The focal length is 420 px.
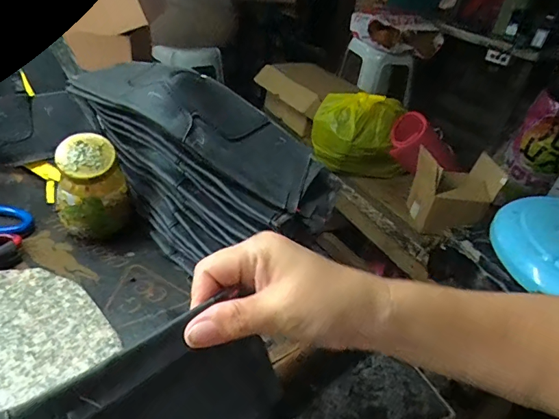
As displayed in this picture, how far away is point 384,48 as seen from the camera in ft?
7.007

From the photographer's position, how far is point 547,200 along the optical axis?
704mm

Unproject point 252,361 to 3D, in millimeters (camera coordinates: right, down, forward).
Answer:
(-16, 88, 246)

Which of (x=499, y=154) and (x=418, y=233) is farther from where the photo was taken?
(x=499, y=154)

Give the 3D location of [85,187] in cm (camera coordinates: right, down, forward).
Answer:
(-19.3, -2.1, 42.1)

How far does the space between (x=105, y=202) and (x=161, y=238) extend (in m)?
0.067

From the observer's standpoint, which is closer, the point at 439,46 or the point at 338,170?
the point at 338,170

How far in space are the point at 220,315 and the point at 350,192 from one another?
3.174 feet

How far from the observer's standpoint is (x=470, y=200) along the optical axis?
0.922 m

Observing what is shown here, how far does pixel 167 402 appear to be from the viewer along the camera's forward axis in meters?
0.226

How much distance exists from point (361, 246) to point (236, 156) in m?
1.020

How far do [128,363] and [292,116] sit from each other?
118.8cm

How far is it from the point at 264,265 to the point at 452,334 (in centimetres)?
12.8

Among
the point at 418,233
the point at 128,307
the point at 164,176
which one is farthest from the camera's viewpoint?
the point at 418,233

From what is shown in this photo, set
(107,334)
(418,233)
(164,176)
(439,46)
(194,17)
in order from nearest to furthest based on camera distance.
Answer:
1. (107,334)
2. (164,176)
3. (418,233)
4. (194,17)
5. (439,46)

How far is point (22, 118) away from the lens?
0.524m

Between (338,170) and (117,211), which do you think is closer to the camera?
(117,211)

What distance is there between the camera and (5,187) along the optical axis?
1.704 feet

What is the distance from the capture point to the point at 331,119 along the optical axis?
3.558 feet

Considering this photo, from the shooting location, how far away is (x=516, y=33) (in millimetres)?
1970

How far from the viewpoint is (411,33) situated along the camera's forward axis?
2.143 metres

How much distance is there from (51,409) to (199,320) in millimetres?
77

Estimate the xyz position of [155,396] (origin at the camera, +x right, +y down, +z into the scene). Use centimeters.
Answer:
(-6.5, 9.9, 22.3)
